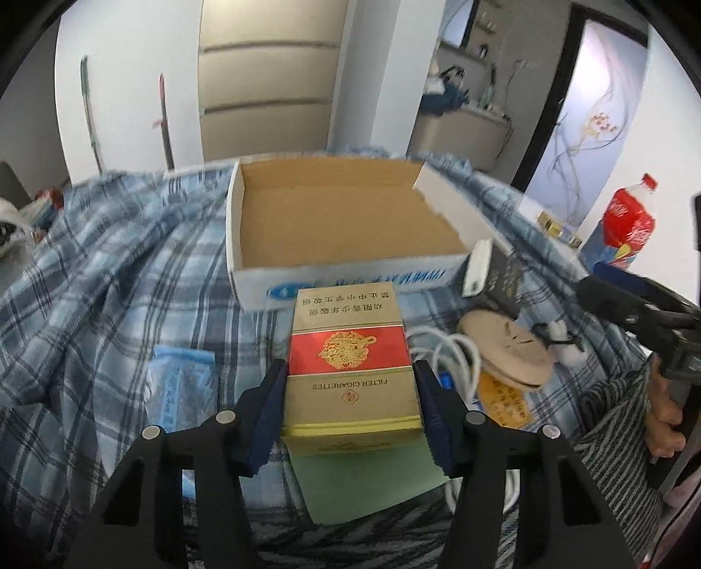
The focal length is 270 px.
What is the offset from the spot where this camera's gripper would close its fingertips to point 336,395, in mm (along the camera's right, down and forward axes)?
(-6, 6, -25)

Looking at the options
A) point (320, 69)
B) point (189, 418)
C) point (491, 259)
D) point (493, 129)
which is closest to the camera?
point (189, 418)

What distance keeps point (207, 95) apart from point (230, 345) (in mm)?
989

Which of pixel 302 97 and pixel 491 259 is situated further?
pixel 302 97

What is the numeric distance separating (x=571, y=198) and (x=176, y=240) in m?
2.078

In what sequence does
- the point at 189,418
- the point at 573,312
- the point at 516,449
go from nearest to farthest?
the point at 516,449
the point at 189,418
the point at 573,312

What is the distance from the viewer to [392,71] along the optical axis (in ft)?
2.949

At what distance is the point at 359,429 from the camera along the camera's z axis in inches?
3.68

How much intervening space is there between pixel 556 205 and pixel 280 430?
2.107 m

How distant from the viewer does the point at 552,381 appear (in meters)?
0.177

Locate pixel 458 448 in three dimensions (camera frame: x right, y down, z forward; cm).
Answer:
(3.2, 4.5, 6.5)

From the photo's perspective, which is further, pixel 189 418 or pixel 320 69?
pixel 320 69

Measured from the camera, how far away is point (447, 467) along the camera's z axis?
6.5 centimetres

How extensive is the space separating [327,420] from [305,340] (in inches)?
1.69

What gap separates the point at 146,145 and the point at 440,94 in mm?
1586

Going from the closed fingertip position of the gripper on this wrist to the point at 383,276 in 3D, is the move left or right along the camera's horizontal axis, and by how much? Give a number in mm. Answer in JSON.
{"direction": "right", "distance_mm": 23}

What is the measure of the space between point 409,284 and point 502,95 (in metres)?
2.197

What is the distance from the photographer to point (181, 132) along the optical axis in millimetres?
1033

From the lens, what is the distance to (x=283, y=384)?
10.6 cm

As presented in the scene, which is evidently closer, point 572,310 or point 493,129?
point 572,310

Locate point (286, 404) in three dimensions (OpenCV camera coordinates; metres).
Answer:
(-0.027, 0.045, 0.103)

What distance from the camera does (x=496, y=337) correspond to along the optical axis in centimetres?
16.1

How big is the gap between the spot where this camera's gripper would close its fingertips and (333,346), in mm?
15

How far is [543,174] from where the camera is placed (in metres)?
1.427

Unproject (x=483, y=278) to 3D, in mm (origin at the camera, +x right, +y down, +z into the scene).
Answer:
(95, -12, 176)

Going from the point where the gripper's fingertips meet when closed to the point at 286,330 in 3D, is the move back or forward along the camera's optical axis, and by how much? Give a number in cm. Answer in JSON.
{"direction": "forward", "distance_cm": 4.4}

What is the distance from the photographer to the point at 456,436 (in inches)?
2.75
